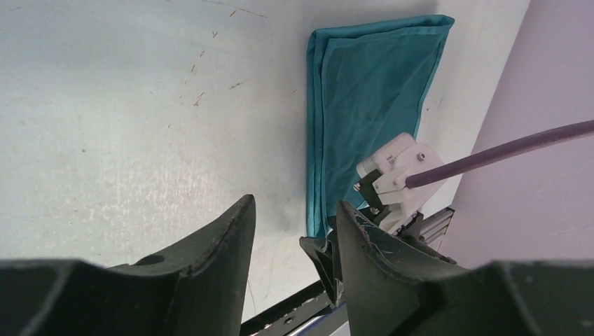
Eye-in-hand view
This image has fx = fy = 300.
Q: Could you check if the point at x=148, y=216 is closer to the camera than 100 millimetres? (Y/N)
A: N
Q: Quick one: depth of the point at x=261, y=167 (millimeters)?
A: 269
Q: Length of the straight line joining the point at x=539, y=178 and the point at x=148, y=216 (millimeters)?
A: 848
